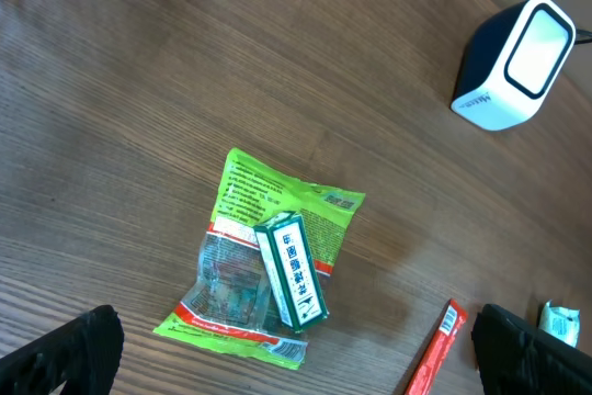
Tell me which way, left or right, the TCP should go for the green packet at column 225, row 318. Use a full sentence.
Compared with the jaws, the green packet at column 225, row 318 is off to the left.
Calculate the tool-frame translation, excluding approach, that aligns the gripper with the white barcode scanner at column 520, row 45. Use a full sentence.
The sideways and vertical offset from the gripper's axis to the white barcode scanner at column 520, row 45 is 23.3 centimeters to the right and 5.4 centimeters up.
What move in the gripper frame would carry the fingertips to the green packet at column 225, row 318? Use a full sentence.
The hand-frame displacement from the fingertips to the green packet at column 225, row 318 is 5.9 centimeters to the left, 13.7 centimeters down and 14.0 centimeters forward.
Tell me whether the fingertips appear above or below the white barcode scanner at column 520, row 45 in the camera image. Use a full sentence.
The fingertips appear below the white barcode scanner at column 520, row 45 in the camera image.
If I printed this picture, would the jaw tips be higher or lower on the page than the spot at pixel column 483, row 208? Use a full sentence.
In the picture, the jaw tips appear lower than the spot at pixel column 483, row 208.
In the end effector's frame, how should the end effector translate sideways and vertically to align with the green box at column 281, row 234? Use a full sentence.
The alignment correction needed for the green box at column 281, row 234 in the gripper's frame is 1.5 centimeters to the left and 7.8 centimeters down.
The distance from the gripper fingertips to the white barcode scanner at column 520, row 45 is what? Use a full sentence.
The Euclidean distance from the gripper fingertips to the white barcode scanner at column 520, row 45 is 41.2 centimeters.
